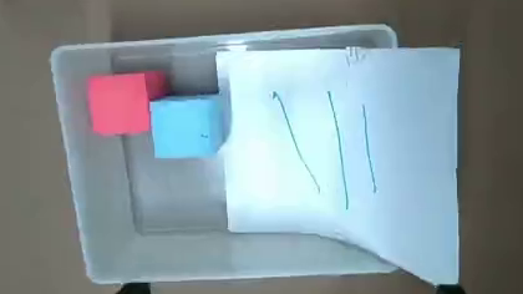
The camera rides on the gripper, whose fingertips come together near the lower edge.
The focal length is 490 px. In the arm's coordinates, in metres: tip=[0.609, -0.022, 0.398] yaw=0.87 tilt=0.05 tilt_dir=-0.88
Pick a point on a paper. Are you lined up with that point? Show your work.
Paper: pixel (340, 147)
Where the gripper would land: (323, 119)
Gap right in the image: about 0.019 m
Gap up in the image: about -0.033 m
Image right, in the arm's axes = (cos(yaw), sin(yaw)) = (cos(0.87), sin(0.87)) = (0.645, 0.764)
Image up, in the arm's axes = (-sin(yaw), cos(yaw)) = (-0.764, 0.645)
Move = gap right * image right + gap up * image up = 0.019 * (0.645, 0.764) + (-0.033) * (-0.764, 0.645) = (0.037, -0.007) m
New position = tip + move = (0.609, -0.022) + (0.037, -0.007) = (0.646, -0.029) m
Length of the move = sqrt(0.037^2 + (-0.007)^2) = 0.038 m
Lined up (within 0.02 m)? 0.038 >= 0.02, so no
